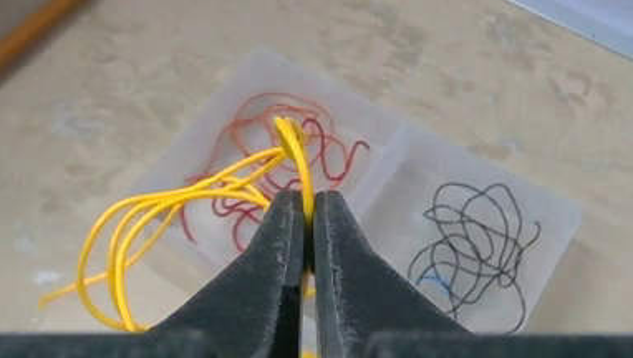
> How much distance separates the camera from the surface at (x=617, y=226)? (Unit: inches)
Approximately 22.0 inches.
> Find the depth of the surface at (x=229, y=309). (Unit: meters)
Approximately 0.087 meters.
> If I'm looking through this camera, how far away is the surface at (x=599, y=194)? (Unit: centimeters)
Approximately 57.3 centimeters.
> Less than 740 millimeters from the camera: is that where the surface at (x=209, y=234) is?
Yes.
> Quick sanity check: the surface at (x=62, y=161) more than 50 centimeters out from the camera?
Yes.
